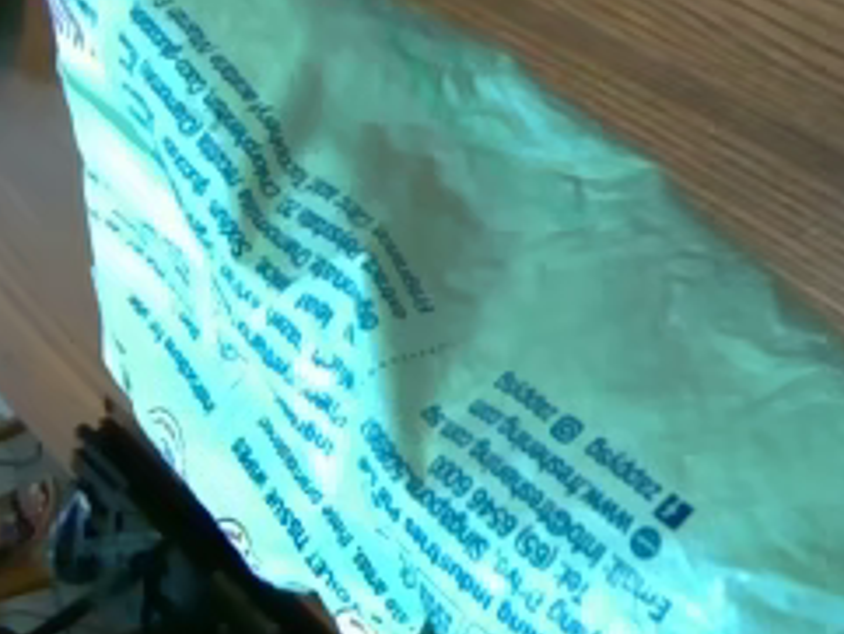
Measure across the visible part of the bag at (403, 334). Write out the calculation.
True size ~ 4.6 cm
Opposite edges: (225, 531), (594, 124)
Apparent size = sqrt((594 - 225)**2 + (531 - 124)**2) = 549 px
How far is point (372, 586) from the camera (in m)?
0.08
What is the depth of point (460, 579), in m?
0.08
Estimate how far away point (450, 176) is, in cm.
9.3
